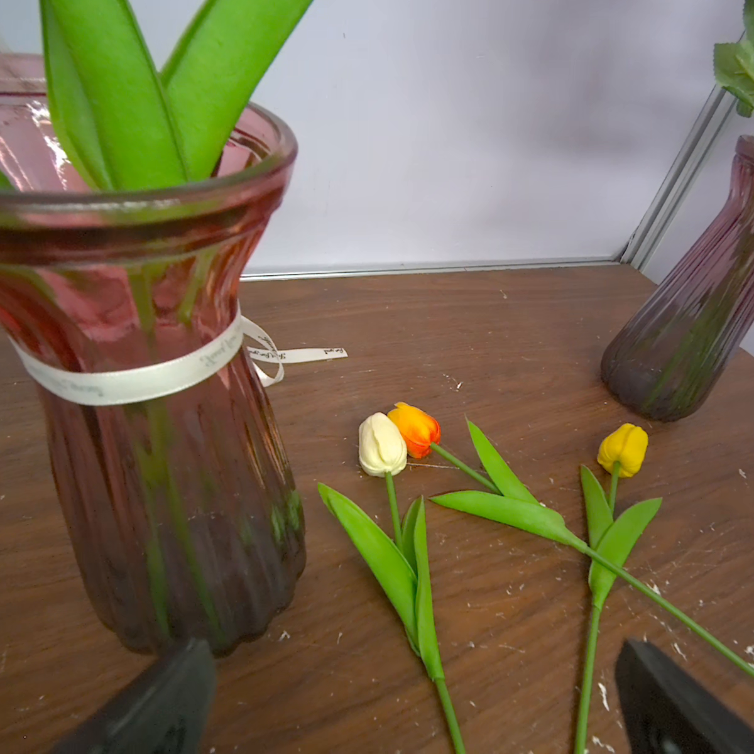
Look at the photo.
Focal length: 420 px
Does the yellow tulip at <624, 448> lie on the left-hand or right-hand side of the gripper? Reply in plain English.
Relative to the end effector, the yellow tulip at <624, 448> falls on the right.
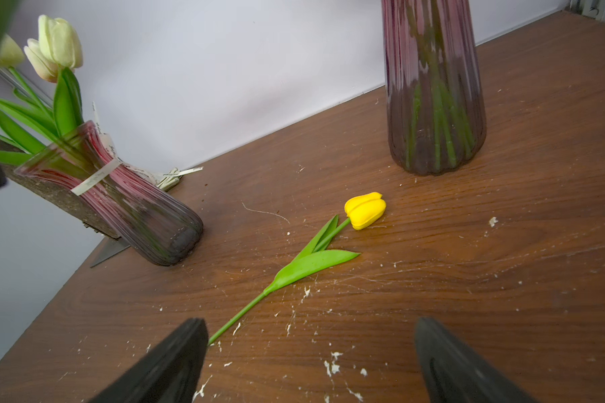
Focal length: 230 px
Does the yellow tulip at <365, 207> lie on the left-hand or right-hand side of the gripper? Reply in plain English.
Relative to the end effector, the yellow tulip at <365, 207> falls on the right.
